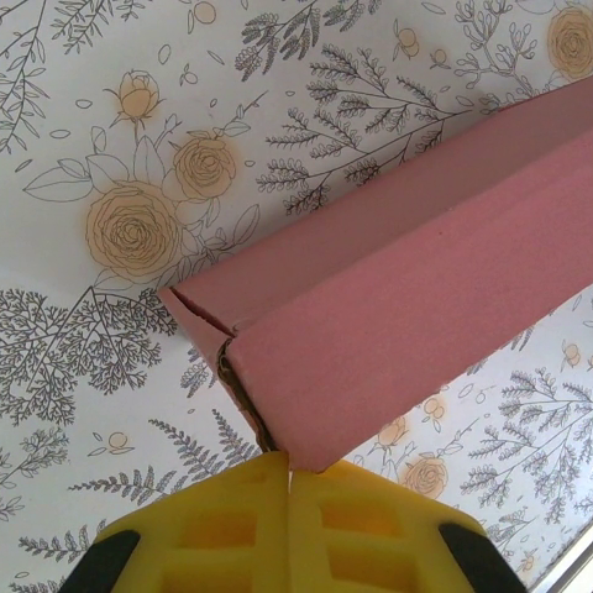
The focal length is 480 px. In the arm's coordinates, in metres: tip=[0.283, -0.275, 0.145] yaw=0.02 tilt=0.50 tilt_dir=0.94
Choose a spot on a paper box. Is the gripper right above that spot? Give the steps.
Paper box: at (342, 320)
Where the gripper would land: (195, 359)
Gap right in the image ≈ 0.012 m
Gap up in the image ≈ 0.030 m
Image right, in the arm's axes = (cos(yaw), sin(yaw)) = (cos(0.02), sin(0.02)) = (1.000, 0.020)
Image up, in the arm's axes = (-sin(yaw), cos(yaw)) = (-0.020, 1.000)
Move = gap right × image right + gap up × image up = 0.012 × (1.000, 0.020) + 0.030 × (-0.020, 1.000) = (0.011, 0.030) m
Target = tip + move = (0.283, -0.275) + (0.011, 0.030) = (0.294, -0.245) m
Distance to move = √(0.011² + 0.030²) = 0.032 m
Lined up (within 0.02 m)? 0.032 ≥ 0.02, so no
